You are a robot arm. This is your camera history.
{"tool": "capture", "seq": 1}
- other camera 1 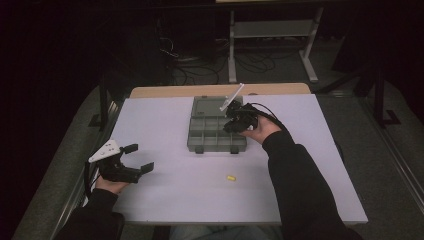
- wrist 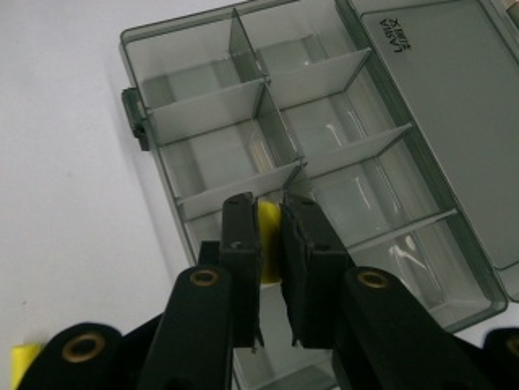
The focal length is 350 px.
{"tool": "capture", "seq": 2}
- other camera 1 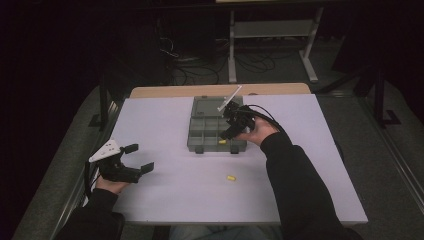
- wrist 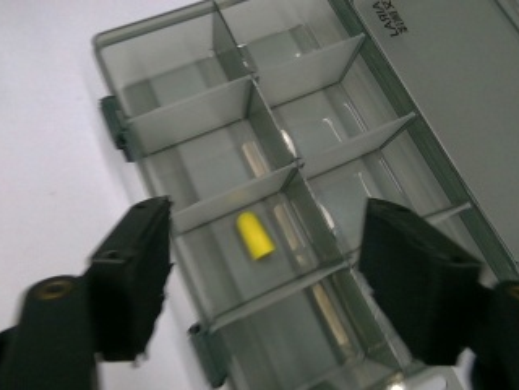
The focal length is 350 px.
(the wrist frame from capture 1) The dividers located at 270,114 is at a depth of 19.2 cm.
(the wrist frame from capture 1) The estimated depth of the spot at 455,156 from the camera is 23.1 cm.
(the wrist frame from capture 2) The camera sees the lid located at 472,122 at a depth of 22.0 cm.
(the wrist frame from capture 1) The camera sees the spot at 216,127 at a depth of 21.2 cm.
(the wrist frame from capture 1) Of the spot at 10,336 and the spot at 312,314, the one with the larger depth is the spot at 10,336.
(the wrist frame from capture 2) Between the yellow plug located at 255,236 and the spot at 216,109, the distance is 6.8 cm.
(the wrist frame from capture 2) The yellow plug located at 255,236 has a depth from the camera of 17.6 cm.
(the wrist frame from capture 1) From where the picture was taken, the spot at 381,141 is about 19.5 cm away.
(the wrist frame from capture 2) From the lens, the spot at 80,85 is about 20.2 cm away.
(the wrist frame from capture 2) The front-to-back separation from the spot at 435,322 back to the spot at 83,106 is 12.5 cm.
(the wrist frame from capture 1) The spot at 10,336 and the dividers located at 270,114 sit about 17.9 cm from each other.
